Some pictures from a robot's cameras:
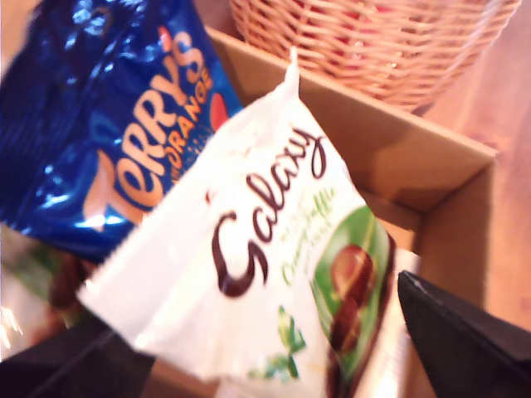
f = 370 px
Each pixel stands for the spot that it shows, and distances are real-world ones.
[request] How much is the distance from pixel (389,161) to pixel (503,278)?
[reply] It's about 0.106 m.
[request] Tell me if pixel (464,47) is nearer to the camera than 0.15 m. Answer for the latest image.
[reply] no
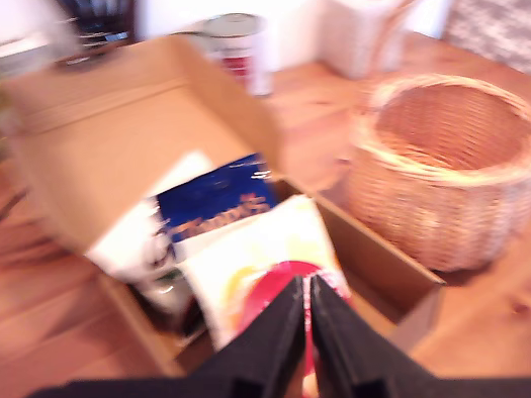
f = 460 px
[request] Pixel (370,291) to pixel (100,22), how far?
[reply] I'd say 0.424 m.
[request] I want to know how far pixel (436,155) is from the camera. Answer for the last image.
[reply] Roughly 0.491 m from the viewpoint.
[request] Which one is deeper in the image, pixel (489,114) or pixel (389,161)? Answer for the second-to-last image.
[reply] That would be pixel (489,114).
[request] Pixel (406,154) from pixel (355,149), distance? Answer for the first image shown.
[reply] roughly 0.028 m
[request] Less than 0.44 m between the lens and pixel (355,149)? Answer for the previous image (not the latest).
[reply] yes
